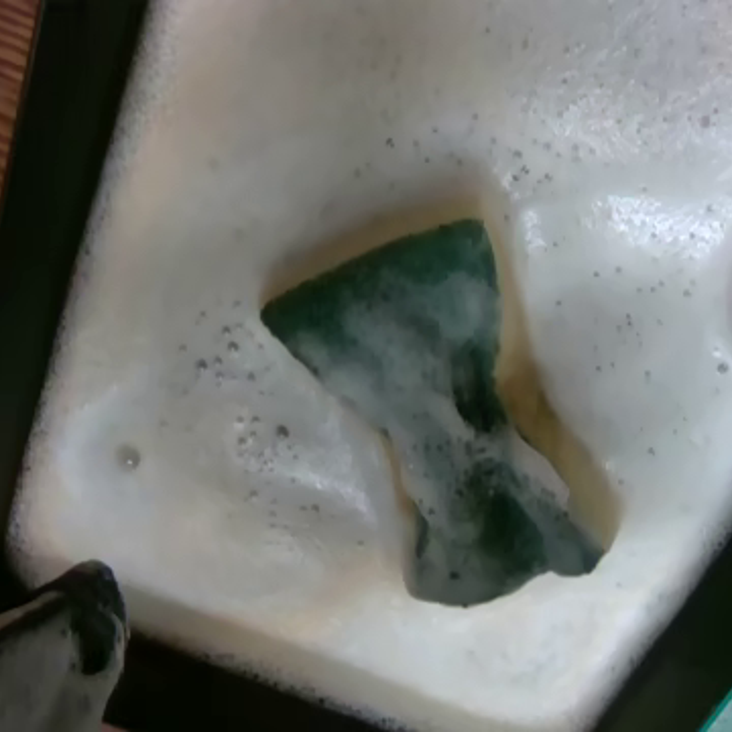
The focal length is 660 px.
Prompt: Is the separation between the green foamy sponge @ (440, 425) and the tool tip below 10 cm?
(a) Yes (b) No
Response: a

